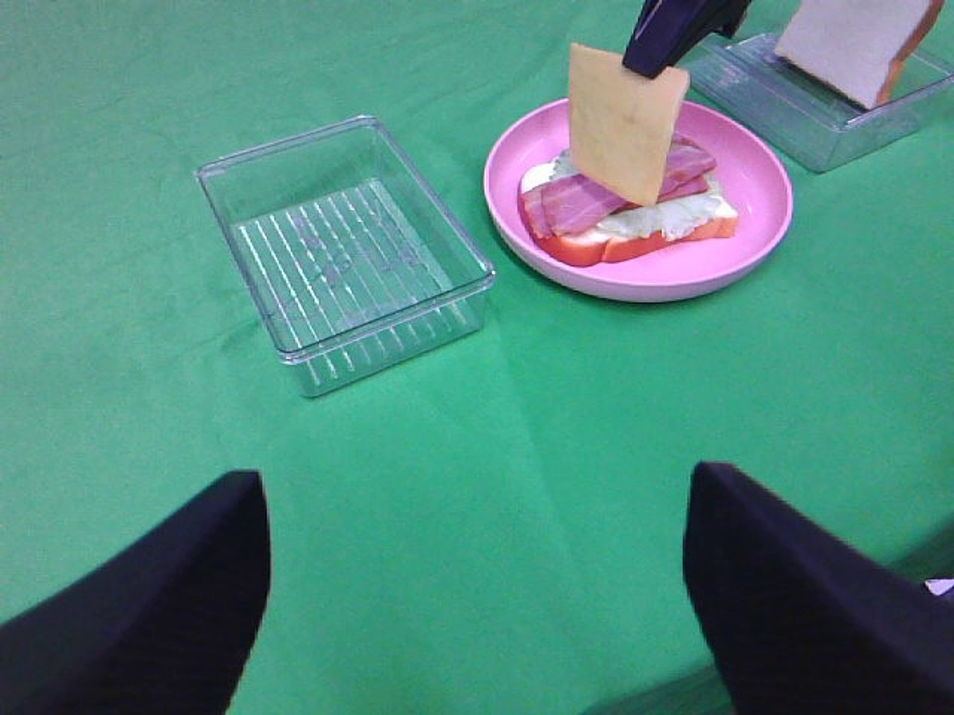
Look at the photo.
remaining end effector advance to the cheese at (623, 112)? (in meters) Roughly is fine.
0.35 meters

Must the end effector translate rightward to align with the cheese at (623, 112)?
Yes

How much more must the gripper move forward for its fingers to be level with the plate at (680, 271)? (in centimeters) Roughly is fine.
37 centimeters

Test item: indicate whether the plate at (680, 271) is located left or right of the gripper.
Right

